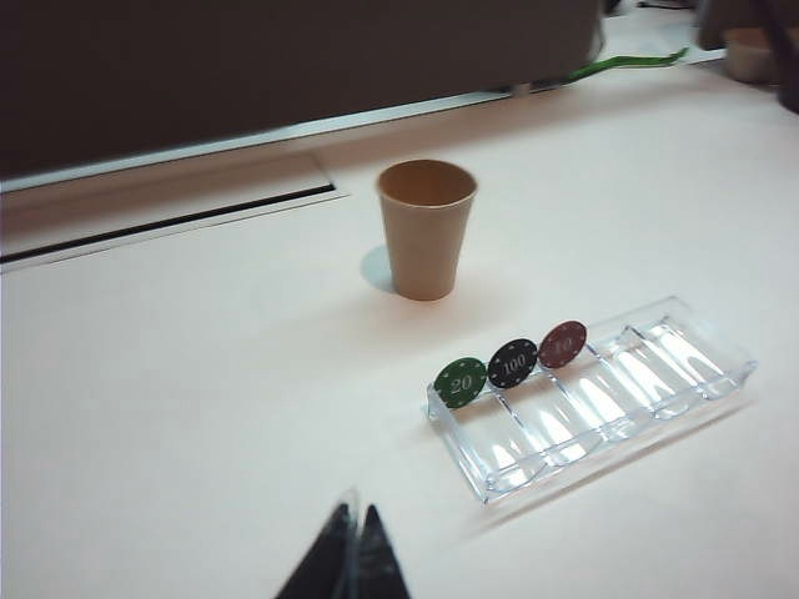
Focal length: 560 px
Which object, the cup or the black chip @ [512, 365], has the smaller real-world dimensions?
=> The black chip
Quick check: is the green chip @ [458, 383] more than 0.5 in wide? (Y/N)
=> Y
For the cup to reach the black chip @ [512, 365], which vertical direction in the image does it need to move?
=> Down
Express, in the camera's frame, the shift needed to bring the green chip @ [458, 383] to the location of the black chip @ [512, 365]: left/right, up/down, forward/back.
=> Right: 1.4 in; up: 0.4 in; forward: 0.6 in
